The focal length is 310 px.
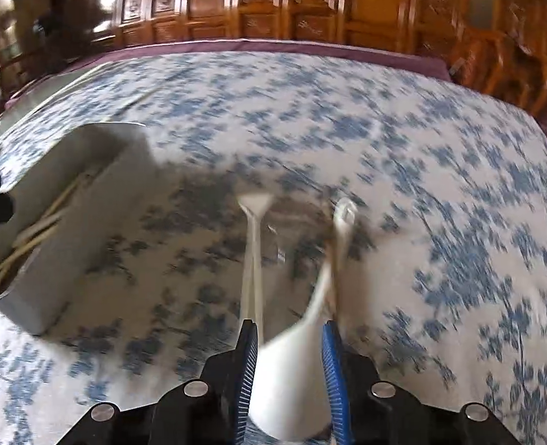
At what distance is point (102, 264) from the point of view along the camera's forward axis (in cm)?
22.7

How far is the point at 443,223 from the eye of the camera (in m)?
0.243

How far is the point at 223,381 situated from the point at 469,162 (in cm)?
35.6

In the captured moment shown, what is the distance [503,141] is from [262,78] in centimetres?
39.0

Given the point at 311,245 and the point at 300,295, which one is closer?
the point at 300,295

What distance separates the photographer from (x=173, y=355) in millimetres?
175

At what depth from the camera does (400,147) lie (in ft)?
1.065

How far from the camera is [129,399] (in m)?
0.153

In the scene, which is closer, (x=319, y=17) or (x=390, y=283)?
(x=390, y=283)

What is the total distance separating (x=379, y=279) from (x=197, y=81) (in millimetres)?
451

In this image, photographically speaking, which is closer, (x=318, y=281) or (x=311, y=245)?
(x=318, y=281)

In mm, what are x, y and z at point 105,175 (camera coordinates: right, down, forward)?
(-135, -40, 223)

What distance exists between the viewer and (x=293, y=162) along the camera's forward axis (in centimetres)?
30.3

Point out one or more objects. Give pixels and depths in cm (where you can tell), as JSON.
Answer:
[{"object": "white fork", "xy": [252, 247], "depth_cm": 21.6}, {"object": "white spoon", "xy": [291, 383]}]

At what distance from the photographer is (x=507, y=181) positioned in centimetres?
28.6

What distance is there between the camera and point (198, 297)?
20.4 cm

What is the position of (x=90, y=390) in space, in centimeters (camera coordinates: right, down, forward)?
(-12.3, 10.6, 15.5)

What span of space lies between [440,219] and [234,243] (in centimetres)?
17.8
